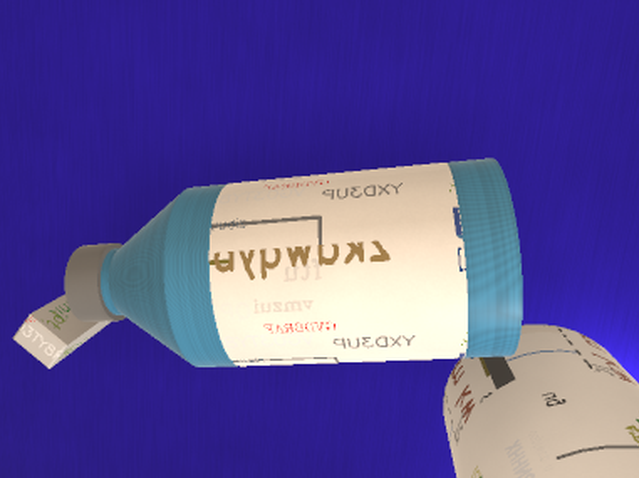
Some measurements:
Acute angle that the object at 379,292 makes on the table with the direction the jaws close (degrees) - 8°
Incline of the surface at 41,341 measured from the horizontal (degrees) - 1°
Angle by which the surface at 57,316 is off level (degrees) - 90°
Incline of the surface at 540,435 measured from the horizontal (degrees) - 90°
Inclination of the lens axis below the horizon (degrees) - 75°
